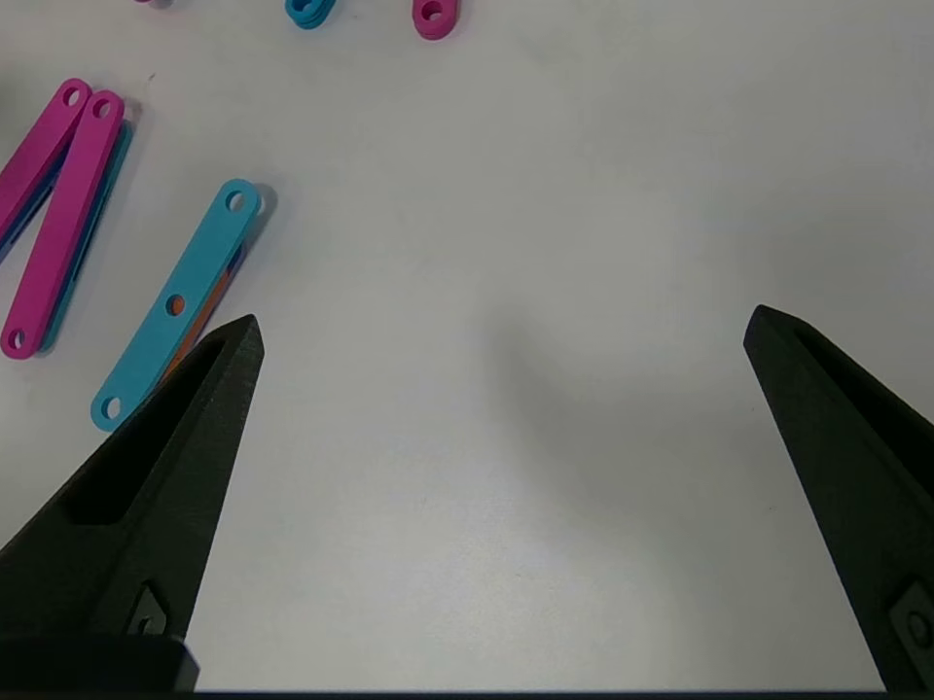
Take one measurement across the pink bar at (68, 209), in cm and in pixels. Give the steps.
True size ≈ 12.8 cm
Endpoints: (15, 358), (110, 92)
Size in the image = √((110 − 15)² + (358 − 92)²) = 282 px
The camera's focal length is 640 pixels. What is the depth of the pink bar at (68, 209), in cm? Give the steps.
Distance = focal length × true size ÷ size in the image = 640 × 12.8 ÷ 282 = 29.0 cm
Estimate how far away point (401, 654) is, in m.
0.226
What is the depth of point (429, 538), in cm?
23.1
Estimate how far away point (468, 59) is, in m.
0.260
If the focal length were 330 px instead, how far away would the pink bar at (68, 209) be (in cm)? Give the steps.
Distance = focal length × true size ÷ size in the image = 330 × 12.8 ÷ 282 = 15.0 cm
